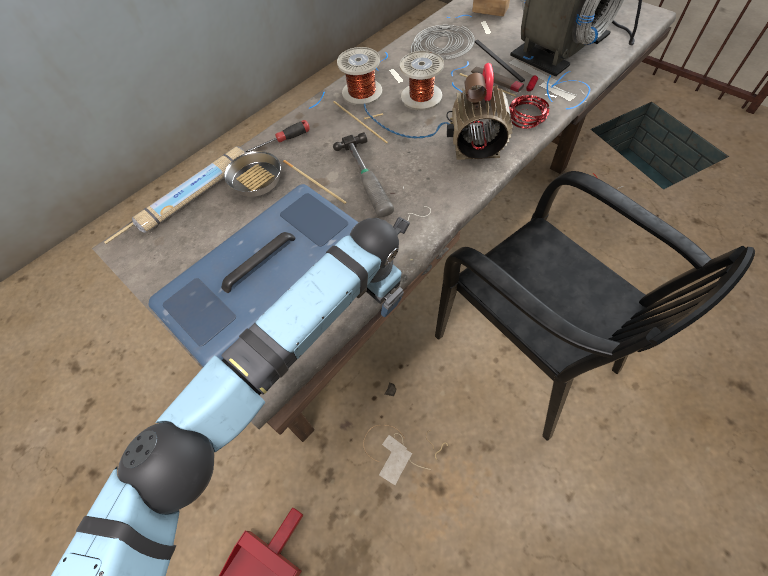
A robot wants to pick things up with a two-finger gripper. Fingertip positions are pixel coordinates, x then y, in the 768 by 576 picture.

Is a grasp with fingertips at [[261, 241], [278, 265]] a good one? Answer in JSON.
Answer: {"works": true}

